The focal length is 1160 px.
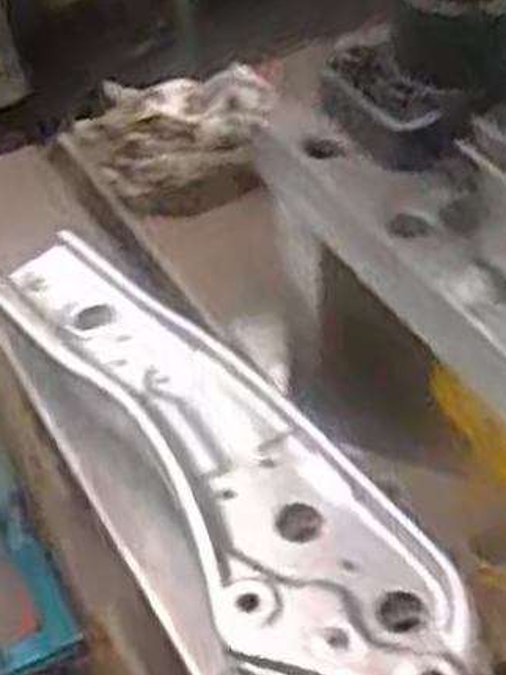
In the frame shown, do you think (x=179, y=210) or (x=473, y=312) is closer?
(x=473, y=312)

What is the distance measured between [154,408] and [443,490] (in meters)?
0.179

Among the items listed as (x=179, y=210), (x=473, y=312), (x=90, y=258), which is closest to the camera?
(x=473, y=312)

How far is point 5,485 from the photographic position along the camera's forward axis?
125.1 centimetres

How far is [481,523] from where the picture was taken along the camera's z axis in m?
0.670

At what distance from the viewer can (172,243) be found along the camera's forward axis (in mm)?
921

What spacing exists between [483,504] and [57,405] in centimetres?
32.6

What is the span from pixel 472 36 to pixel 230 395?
251 mm

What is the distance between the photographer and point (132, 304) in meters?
0.773

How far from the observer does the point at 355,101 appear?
574 millimetres

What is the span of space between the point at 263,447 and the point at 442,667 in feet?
0.555

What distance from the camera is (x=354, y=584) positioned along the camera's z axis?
1.990 ft

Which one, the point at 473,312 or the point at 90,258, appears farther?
the point at 90,258

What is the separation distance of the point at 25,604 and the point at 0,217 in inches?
21.12

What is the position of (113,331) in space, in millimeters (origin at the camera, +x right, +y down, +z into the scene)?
(-91, -4, 756)

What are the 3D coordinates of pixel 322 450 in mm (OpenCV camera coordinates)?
(39, 64, 665)

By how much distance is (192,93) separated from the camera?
3.191 ft

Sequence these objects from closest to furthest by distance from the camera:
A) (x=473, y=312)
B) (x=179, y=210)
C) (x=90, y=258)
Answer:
1. (x=473, y=312)
2. (x=90, y=258)
3. (x=179, y=210)

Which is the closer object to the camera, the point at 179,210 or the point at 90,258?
the point at 90,258

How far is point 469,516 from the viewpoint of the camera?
2.211 ft

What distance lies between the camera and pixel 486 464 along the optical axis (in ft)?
2.181

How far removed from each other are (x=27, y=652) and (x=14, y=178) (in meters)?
0.457

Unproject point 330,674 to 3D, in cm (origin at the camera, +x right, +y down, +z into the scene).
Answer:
(3.7, 16.1, 56.9)
